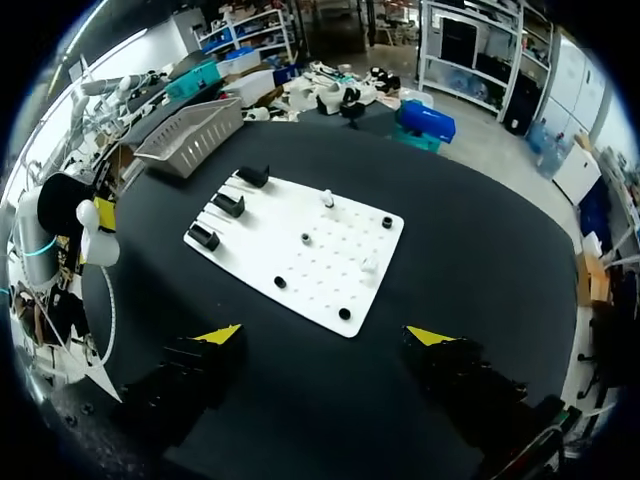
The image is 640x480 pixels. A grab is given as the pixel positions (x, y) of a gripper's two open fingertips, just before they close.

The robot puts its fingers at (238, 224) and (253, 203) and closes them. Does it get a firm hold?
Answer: Yes

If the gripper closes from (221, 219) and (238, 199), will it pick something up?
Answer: Yes

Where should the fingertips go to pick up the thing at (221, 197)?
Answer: [[224, 220], [237, 198]]

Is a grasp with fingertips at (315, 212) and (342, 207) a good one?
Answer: No

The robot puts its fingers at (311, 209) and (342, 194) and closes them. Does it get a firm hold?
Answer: Yes

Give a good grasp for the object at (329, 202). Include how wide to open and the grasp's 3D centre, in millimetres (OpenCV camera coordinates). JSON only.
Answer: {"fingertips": [[314, 205], [341, 200]], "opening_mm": 35, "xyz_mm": [5, -64, 273]}

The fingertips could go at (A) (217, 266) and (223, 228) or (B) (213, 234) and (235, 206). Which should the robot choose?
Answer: A

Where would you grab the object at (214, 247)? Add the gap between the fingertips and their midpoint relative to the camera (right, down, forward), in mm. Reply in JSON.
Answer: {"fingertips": [[207, 260], [229, 233]], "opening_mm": 48, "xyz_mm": [-144, -6, 261]}

